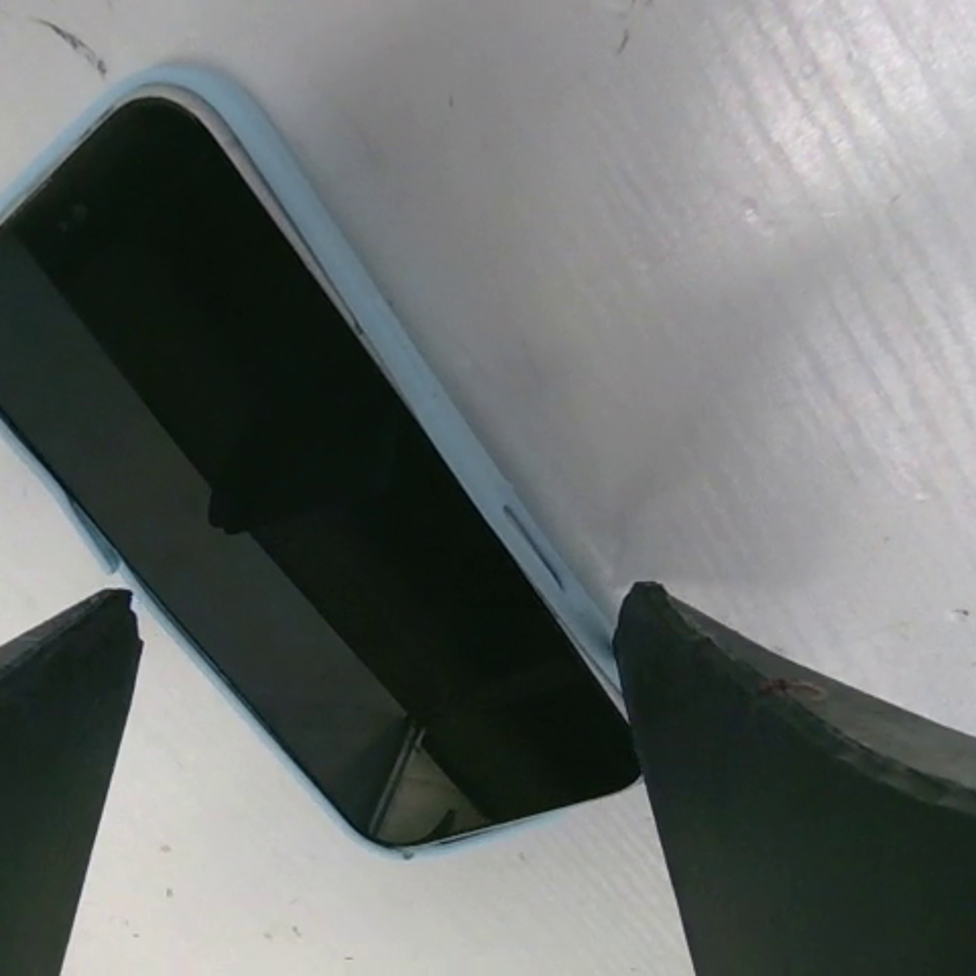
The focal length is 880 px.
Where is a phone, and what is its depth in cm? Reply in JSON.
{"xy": [165, 326], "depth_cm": 15.6}
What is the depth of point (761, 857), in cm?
9.2
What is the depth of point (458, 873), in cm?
20.7
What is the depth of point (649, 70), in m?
0.13
